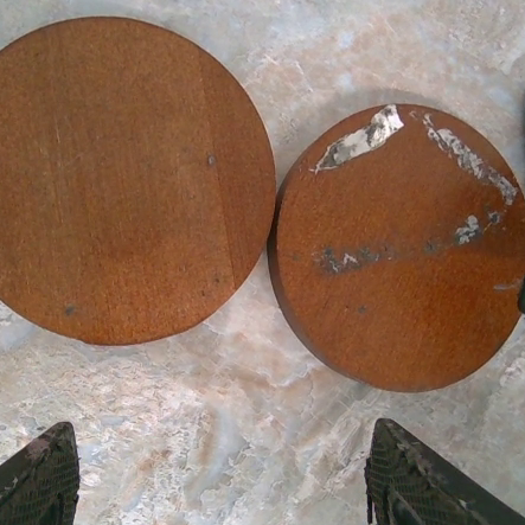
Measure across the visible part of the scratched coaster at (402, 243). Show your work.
True span ≈ 10.8 cm
Edge pixels: (367, 383), (435, 110)
Span in pixels = √((435 − 367)² + (383 − 110)²) = 281 px
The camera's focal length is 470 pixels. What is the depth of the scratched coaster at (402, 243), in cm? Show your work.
Depth = focal length × true span / span in pixels = 470 × 10.8 / 281 = 18.1 cm
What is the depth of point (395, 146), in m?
0.174
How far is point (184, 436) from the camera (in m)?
0.168
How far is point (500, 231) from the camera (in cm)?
18.3
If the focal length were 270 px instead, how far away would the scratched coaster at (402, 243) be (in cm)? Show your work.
Depth = focal length × true span / span in pixels = 270 × 10.8 / 281 = 10.4 cm
